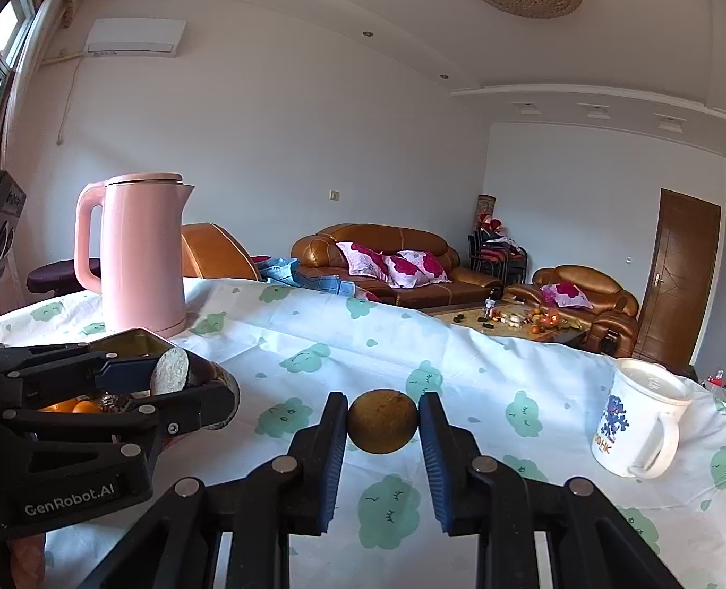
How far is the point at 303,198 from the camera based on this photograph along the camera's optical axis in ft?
9.19

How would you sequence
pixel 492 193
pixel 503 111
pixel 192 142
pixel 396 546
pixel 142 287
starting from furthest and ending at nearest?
pixel 492 193 → pixel 503 111 → pixel 192 142 → pixel 142 287 → pixel 396 546

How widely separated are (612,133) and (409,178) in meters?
2.81

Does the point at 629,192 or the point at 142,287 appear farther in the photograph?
the point at 629,192

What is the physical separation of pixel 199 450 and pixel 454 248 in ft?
13.98

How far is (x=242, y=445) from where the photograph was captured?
0.23 m

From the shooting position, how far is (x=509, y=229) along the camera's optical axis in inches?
163.36

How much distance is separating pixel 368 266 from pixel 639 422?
236.1 cm

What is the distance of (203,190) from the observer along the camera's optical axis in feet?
7.33

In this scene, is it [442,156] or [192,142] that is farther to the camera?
[442,156]

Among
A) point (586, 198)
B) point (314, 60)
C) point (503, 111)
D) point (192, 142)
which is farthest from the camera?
point (503, 111)

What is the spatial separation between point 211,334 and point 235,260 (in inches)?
39.71

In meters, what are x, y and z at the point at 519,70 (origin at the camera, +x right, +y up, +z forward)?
(1.642, 2.487, 2.630)

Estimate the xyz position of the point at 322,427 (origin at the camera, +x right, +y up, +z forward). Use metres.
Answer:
(-0.013, -0.040, 0.093)

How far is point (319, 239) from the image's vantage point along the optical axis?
2.72 metres

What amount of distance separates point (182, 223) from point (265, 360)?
2303mm

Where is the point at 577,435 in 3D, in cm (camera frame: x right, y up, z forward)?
(23.3, -15.1, 27.4)

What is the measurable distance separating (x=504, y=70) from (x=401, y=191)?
1.90 m

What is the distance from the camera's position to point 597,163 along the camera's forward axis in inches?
122.63

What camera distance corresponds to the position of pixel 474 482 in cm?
6.7

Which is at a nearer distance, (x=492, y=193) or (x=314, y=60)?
(x=314, y=60)

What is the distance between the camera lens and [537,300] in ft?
9.70

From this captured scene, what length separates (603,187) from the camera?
3.10 metres
